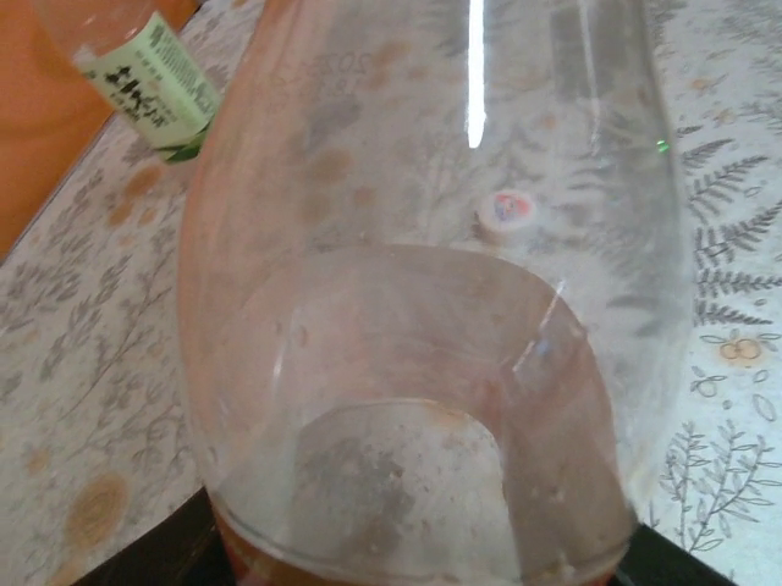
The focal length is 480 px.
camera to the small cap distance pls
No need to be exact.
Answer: 28 centimetres
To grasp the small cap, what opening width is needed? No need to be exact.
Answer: 3 centimetres
